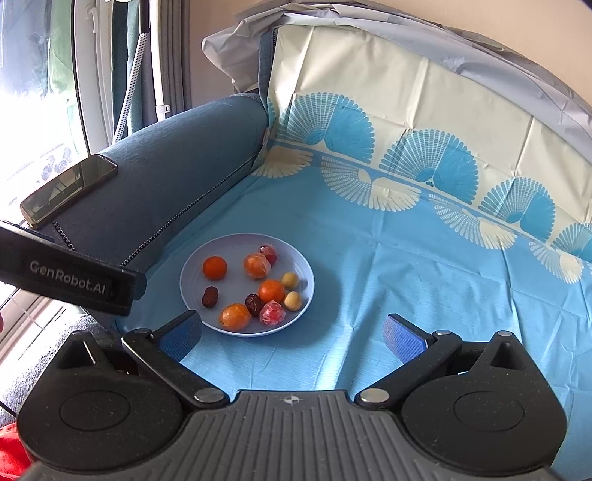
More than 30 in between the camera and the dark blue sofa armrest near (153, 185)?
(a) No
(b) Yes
(a) No
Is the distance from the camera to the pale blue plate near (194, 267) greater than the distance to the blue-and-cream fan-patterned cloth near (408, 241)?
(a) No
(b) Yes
(a) No
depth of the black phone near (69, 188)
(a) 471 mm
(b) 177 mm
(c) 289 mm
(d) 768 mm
(c) 289 mm
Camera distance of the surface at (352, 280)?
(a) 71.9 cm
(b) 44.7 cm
(b) 44.7 cm
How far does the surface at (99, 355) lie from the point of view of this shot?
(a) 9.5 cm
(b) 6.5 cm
(b) 6.5 cm
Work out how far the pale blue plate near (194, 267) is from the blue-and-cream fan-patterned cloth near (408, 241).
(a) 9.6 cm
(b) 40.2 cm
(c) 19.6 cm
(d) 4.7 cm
(b) 40.2 cm
